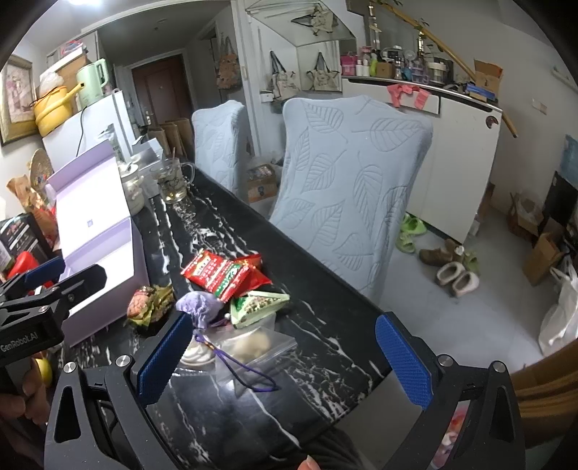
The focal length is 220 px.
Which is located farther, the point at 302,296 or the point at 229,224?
the point at 229,224

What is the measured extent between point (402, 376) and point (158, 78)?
4.276 m

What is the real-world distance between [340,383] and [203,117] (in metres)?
1.069

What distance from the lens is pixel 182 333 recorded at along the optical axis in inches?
3.70

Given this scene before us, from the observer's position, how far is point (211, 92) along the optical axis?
2628 mm

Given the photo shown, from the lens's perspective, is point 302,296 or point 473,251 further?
point 473,251

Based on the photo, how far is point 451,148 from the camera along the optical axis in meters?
0.953

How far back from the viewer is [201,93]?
2.807 m

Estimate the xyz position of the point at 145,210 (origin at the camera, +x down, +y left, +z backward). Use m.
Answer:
(-0.106, 0.404, -0.552)

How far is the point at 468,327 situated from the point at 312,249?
102.8 centimetres

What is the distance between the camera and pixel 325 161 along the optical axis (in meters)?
0.556

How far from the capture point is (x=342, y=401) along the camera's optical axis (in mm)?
185

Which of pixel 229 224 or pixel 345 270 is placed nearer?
pixel 229 224

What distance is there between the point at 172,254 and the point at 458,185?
1506mm

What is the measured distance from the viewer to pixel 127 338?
0.258m

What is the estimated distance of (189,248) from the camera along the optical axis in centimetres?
39.8

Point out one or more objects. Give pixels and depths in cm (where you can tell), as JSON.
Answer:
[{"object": "clear zip bag", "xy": [253, 346]}, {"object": "red bag", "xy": [216, 272], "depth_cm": 30.3}, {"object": "floor", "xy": [430, 307], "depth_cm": 98.4}]

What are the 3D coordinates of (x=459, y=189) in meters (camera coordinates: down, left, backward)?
(-0.355, -1.096, -1.042)
